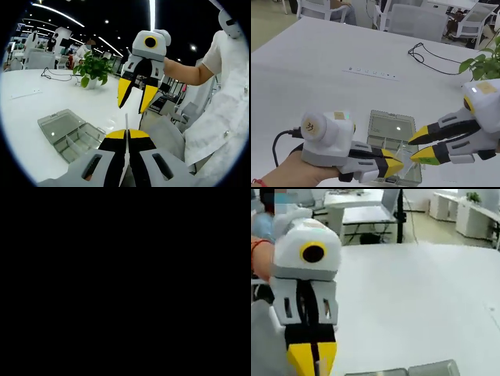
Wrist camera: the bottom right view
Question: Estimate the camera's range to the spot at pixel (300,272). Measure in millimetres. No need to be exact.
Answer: 175mm

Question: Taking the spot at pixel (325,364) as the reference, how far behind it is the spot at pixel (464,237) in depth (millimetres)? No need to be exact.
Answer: 3382mm

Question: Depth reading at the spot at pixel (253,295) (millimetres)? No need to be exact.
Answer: 955mm

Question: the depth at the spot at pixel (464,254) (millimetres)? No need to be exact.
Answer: 818mm

